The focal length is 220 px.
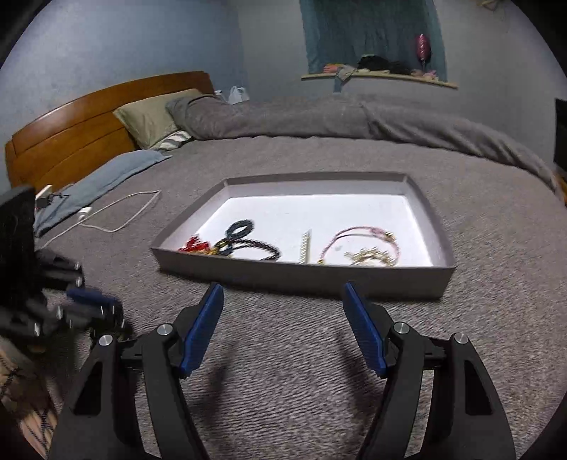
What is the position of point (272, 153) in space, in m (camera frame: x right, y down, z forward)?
(-0.023, -0.221, 0.584)

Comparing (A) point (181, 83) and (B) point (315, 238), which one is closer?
(B) point (315, 238)

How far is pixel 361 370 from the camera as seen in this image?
0.356ft

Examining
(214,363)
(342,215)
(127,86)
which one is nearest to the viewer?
(214,363)

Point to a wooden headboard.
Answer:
(78, 134)

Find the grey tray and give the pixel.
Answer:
[354, 279]

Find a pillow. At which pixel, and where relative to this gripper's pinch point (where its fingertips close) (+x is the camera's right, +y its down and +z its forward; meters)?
(152,116), offset (-0.759, -0.719, 0.864)

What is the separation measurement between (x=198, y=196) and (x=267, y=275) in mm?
298

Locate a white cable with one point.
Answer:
(113, 228)

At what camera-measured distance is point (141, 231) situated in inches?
12.85

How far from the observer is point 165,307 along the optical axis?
175 mm

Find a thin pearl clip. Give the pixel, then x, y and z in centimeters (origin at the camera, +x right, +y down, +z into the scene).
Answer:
(305, 246), at (2.6, 1.4, 22.8)

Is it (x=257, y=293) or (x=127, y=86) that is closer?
(x=257, y=293)

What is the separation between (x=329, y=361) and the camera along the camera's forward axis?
119 mm

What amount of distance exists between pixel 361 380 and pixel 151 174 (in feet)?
2.684

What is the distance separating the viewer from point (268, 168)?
1.582ft

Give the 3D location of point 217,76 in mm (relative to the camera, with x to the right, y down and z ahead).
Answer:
(-618, -1522, 1662)

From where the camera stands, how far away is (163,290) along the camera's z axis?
0.645 ft

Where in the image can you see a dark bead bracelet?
(258, 246)

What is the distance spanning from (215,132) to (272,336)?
3.408 ft

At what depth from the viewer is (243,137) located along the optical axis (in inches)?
33.47

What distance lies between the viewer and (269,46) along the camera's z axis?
5.737ft

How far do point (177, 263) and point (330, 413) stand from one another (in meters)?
0.189
